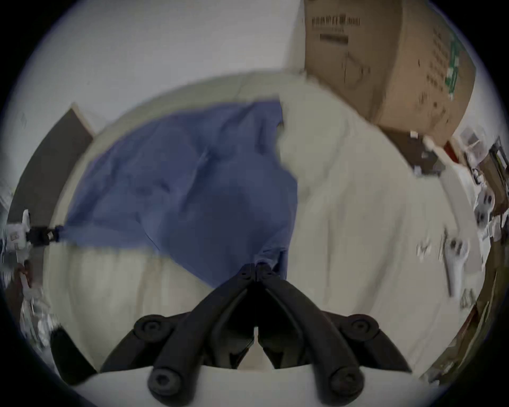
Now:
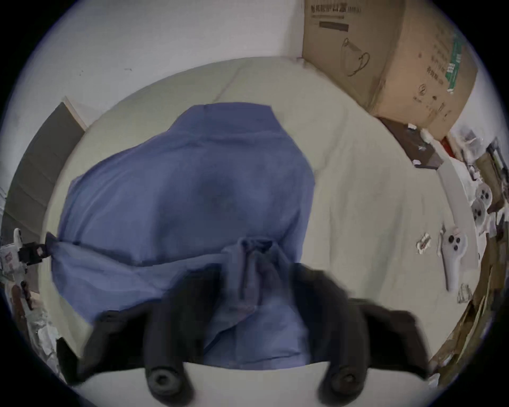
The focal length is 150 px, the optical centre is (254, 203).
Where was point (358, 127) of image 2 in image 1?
[359, 138]
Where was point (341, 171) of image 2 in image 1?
[339, 180]
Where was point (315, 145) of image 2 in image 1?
[315, 156]
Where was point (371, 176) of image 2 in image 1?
[370, 184]
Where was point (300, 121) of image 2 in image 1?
[302, 134]
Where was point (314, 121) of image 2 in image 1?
[315, 133]
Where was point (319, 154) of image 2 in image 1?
[319, 165]
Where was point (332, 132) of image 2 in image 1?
[333, 144]
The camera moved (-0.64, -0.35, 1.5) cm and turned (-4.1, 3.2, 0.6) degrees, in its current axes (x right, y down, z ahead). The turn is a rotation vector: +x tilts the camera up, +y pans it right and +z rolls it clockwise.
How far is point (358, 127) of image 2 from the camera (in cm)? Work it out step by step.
In image 1: (359, 138)
Lens distortion: too large to triangulate
Depth ≈ 21.7 cm
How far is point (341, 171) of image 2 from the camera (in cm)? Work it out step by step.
In image 1: (339, 180)
Lens distortion: too large to triangulate
Depth ≈ 17.1 cm
